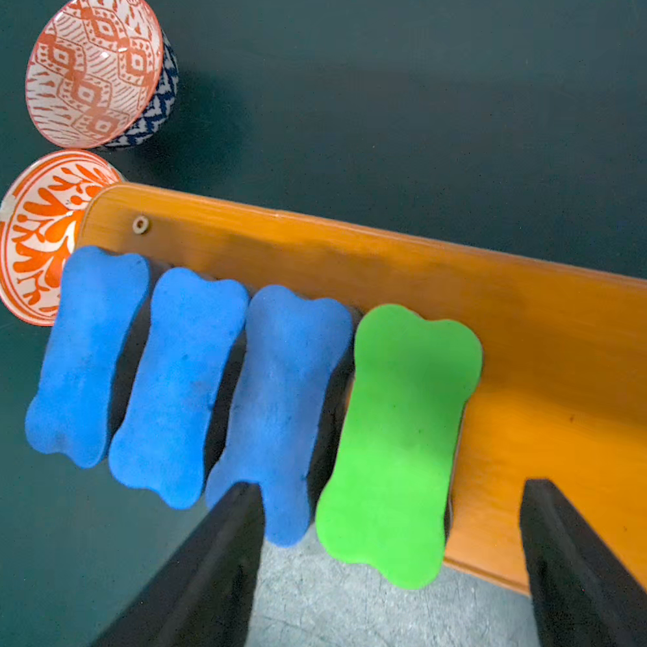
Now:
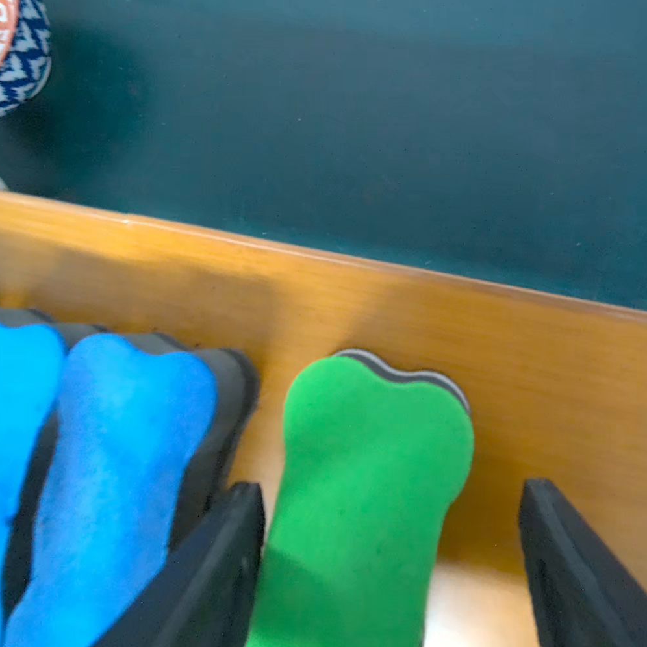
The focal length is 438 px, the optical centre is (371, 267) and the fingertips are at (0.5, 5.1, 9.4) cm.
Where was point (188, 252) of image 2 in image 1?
[320, 237]
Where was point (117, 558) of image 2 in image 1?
[282, 434]
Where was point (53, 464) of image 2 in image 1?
[242, 370]
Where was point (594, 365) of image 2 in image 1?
[617, 320]
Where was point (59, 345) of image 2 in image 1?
[245, 293]
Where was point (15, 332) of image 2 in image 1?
[214, 284]
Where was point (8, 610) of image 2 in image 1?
[208, 468]
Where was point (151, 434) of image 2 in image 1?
[307, 351]
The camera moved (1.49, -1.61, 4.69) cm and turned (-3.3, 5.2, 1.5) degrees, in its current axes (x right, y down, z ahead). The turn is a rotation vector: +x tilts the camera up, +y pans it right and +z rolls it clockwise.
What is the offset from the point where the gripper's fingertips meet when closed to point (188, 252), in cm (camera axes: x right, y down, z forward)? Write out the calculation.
In image 1: (320, 237)
Lens distortion: small
Corrected for the turn = (320, 237) rotated by (3.3, -5.2, -1.5) degrees = (278, 213)
Shift in x = 278 - 188 = 90 px
Pixels from centre = 278 - 371 = -93 px
Depth = (focal length * move right - pixels from centre * move ahead) / shift = (438 * 1.49 - (-93) * 4.69) / 90 = (652.62 - (-436.17)) / 90 = 1088.79 / 90 = 12.1 cm
Right of the camera = (x - centre x) * depth / focal length = (188 - 371) * 12.1 / 438 = -5.1 cm
Down from the camera = (y - centre y) * depth / focal length = (252 - 267) * 12.1 / 438 = -0.4 cm
From the fingertips = (right, down, depth) - fingertips = (-5.1, -0.4, 12.1) - (0.5, 5.1, 9.4) = (-5.6, -5.5, 2.7) cm
Between the fingers? no
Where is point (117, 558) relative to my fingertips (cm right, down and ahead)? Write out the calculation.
In image 1: (282, 434)
Lens distortion: small
Corrected for the turn = (282, 434) rotated by (3.3, -5.2, -1.5) degrees = (246, 412)
Shift in y = 412 - 558 = -146 px
Pixels from centre = 412 - 267 = 145 px
Depth = (focal length * move down - pixels from centre * move ahead) / shift = (438 * (-1.61) - 145 * 4.69) / (-146) = (-705.18 - 680.05) / (-146) = -1385.23 / (-146) = 9.5 cm
Right of the camera ~ -5.5 cm
Down from the camera ~ 5.9 cm
From the fingertips = (right, down, depth) - fingertips = (-5.5, 5.9, 9.5) - (0.5, 5.1, 9.4) = (-6.0, 0.8, 0.1) cm
Between the fingers? no
